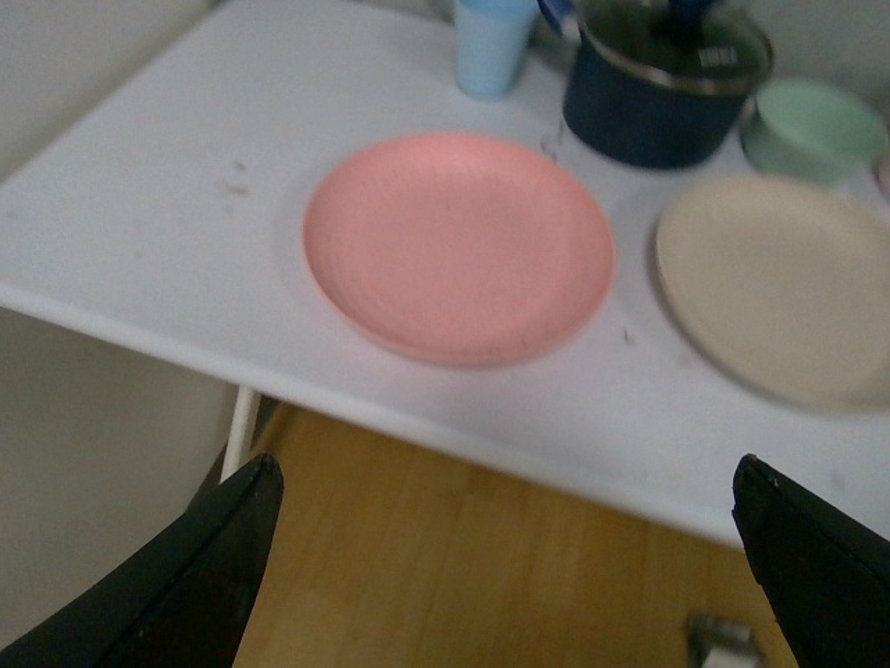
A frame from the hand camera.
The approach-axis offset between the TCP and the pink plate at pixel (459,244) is 34 cm.
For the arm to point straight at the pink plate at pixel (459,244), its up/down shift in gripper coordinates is 8 cm down.
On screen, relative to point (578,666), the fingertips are higher.
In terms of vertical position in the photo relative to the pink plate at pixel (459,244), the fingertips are further down.
